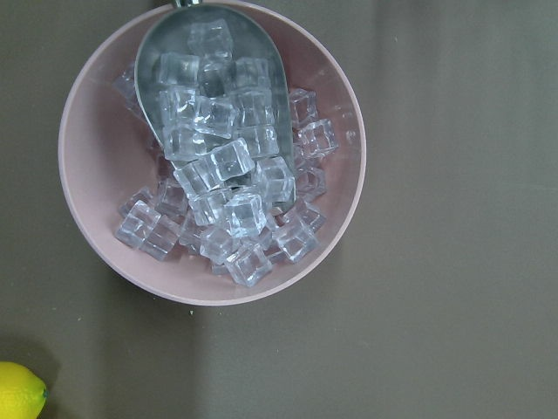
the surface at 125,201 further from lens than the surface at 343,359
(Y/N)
N

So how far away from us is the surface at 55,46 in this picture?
~350 mm

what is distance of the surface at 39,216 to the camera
~352 mm

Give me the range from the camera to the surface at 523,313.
~369 mm

